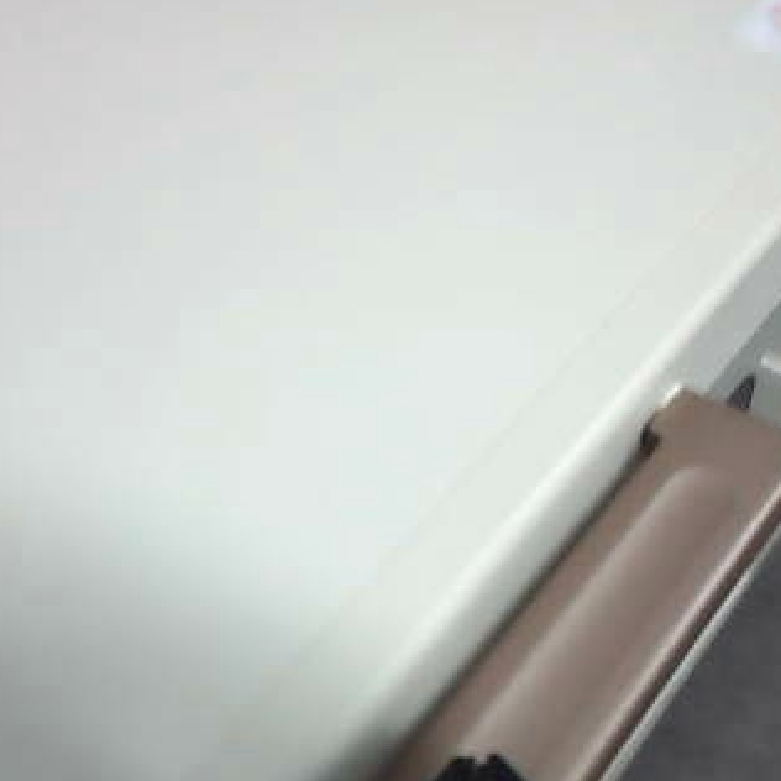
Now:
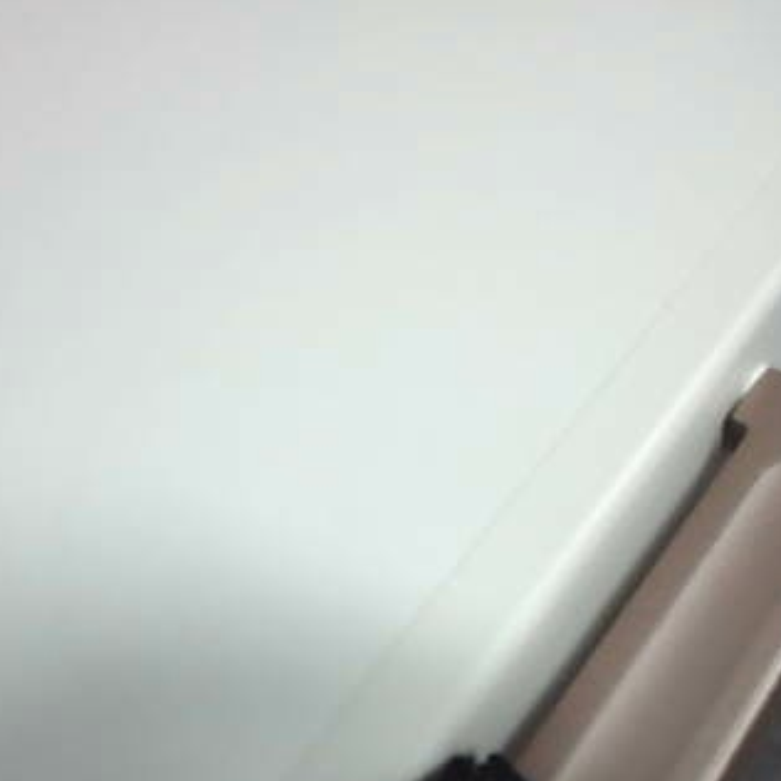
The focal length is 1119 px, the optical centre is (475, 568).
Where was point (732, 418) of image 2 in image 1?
[649, 429]
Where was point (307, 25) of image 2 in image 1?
[293, 33]
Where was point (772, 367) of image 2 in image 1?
[686, 387]
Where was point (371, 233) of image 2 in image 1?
[344, 235]
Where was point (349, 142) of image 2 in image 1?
[327, 148]
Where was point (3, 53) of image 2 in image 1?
[0, 24]
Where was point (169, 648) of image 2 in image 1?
[148, 590]
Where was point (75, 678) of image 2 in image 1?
[62, 610]
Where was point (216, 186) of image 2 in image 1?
[202, 176]
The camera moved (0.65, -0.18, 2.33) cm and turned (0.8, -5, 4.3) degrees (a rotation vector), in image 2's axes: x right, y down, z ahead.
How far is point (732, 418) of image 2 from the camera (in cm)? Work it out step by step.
Same point in image 1: (649, 429)
Lens distortion: small
Without the rotation = (649, 429) rotated by (-0.8, 5, -4.3) degrees = (740, 426)
Parallax in x = 740 − 732 = 8 px, too small to triangulate
Depth by eye ≈ 17.0 cm
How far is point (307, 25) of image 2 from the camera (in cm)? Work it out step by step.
Same point in image 1: (293, 33)
Lens distortion: small
Without the rotation = (293, 33) rotated by (-0.8, 5, -4.3) degrees = (355, 69)
Parallax in x = 355 − 307 = 48 px
Pixels from centre = 355 − 475 = -120 px
Depth = (focal length × move right − pixels from centre × move ahead) / parallax = (1119 × 0.65 − (-120) × 2.33) / 48 = (727.35 − (-279.6)) / 48 = 1006.95 / 48 = 21.0 cm
